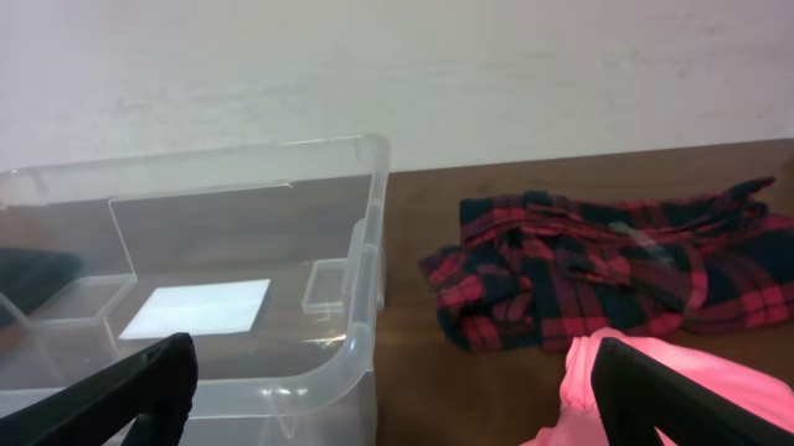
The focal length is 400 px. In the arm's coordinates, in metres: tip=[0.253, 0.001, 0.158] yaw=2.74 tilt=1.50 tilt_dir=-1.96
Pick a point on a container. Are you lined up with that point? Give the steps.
Container: at (361, 249)
Where the gripper would land, going straight down: below the picture
Error right in the picture ~ -0.024 m
Error up in the picture ~ 0.115 m
Picture right, in the arm's axes = (cos(yaw), sin(yaw)) = (cos(2.74), sin(2.74)) = (-0.920, 0.391)
Picture up, in the arm's axes = (-sin(yaw), cos(yaw)) = (-0.391, -0.920)
Move = error right * picture right + error up * picture up = -0.024 * (-0.920, 0.391) + 0.115 * (-0.391, -0.920) = (-0.023, -0.115) m
Target = tip + move = (0.253, 0.001) + (-0.023, -0.115) = (0.230, -0.114) m
Distance to move = sqrt((-0.023)**2 + (-0.115)**2) = 0.117 m
Lined up (within 0.02 m)? 0.117 >= 0.02, so no
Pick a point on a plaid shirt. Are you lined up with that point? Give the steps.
Plaid shirt: at (596, 265)
Where the gripper would land, going straight down: below the picture
Error right in the picture ~ 0.134 m
Error up in the picture ~ 0.183 m
Picture right, in the arm's axes = (cos(yaw), sin(yaw)) = (cos(2.74), sin(2.74)) = (-0.920, 0.391)
Picture up, in the arm's axes = (-sin(yaw), cos(yaw)) = (-0.391, -0.920)
Move = error right * picture right + error up * picture up = 0.134 * (-0.920, 0.391) + 0.183 * (-0.391, -0.920) = (-0.195, -0.116) m
Target = tip + move = (0.253, 0.001) + (-0.195, -0.116) = (0.058, -0.115) m
Distance to move = sqrt((-0.195)**2 + (-0.116)**2) = 0.227 m
Lined up (within 0.02 m)? 0.227 >= 0.02, so no
